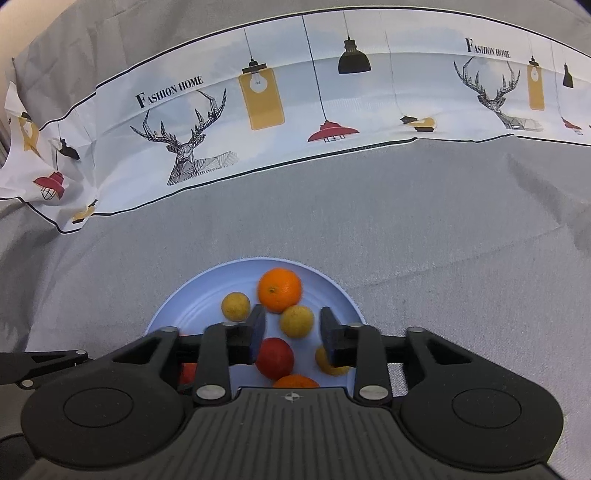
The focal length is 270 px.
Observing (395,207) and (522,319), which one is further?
(395,207)

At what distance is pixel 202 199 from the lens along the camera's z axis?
0.365 metres

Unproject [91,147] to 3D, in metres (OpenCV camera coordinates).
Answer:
(-0.412, -0.204, 0.426)

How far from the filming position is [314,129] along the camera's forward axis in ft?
1.390

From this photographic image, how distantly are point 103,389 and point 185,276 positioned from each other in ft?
0.828

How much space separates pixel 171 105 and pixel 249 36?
0.605 ft

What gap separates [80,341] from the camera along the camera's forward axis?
250 millimetres

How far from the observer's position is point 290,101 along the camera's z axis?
1.426 ft

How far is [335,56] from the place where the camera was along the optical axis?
384mm

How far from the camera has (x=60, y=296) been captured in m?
0.297

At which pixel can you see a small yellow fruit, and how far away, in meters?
[296,321], 0.214 meters

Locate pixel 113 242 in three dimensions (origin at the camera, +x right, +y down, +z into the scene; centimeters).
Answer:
(-26.5, -0.7, 34.6)

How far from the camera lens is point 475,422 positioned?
4.0cm

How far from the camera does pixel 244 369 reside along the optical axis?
0.213 metres

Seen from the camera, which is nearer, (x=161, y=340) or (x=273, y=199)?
(x=161, y=340)

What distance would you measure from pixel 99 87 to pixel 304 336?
1.782ft

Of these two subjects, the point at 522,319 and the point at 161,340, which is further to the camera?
the point at 522,319

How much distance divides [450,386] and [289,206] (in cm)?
28.7
